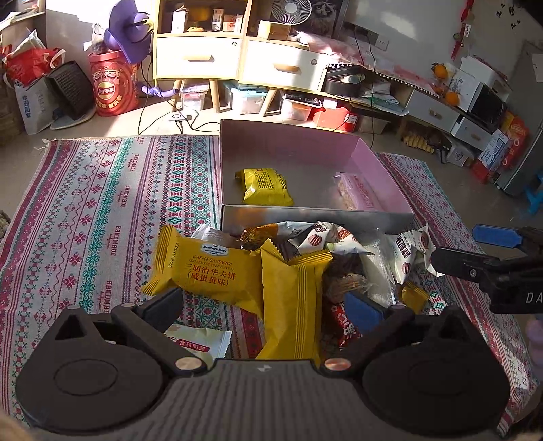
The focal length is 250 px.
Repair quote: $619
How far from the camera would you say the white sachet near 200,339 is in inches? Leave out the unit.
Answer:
7.5
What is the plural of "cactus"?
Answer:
The plural of "cactus" is "cacti" or "cactuses".
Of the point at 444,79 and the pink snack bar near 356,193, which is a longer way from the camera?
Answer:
point at 444,79
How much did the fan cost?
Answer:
The photo can't tell me that.
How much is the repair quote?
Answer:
The repair quote is $619.
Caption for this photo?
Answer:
Assorted packets lie around an open bin on a patterned cloth.
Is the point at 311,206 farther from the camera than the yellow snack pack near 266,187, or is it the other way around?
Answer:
point at 311,206
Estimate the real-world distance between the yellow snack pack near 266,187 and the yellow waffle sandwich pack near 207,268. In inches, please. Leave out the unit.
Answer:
4.8
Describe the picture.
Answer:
A black gripper reaches toward colourful packets and an open bin on a patterned cloth, with desks and household clutter behind.
